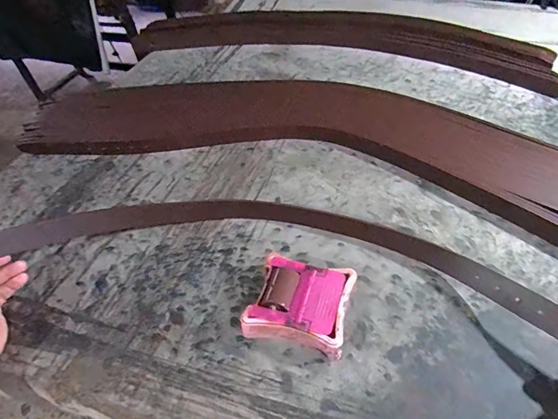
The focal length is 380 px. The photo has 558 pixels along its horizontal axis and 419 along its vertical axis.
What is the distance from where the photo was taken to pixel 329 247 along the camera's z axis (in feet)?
1.773

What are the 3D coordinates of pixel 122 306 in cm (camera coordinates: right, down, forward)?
(-19.6, 12.1, 49.9)

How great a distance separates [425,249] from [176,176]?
0.423 meters

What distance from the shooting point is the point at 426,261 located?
19.82 inches

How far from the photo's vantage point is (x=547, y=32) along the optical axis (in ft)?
2.962

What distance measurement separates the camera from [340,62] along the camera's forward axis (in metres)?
0.880

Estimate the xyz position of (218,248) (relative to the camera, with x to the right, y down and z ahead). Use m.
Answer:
(-0.085, 0.055, 0.554)

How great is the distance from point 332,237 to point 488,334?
0.772 ft

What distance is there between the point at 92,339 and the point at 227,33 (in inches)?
32.91

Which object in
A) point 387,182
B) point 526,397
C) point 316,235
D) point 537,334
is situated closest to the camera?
point 526,397

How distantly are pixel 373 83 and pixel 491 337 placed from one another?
584 mm

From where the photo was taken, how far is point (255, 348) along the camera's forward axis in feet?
1.472

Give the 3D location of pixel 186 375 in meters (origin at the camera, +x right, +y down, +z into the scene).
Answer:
(-0.101, 0.183, 0.431)

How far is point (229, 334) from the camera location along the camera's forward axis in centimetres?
46.3

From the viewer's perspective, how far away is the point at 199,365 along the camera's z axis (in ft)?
1.442

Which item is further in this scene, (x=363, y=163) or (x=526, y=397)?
(x=363, y=163)

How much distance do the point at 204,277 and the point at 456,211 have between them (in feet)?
1.263

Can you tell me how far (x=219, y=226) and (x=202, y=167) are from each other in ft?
0.489

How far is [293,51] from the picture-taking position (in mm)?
946

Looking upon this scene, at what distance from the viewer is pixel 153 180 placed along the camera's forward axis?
0.665 metres

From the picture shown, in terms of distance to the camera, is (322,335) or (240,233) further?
(240,233)

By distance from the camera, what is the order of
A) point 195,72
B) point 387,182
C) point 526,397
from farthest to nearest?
point 195,72 → point 387,182 → point 526,397

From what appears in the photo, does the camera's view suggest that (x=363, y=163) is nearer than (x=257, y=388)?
No
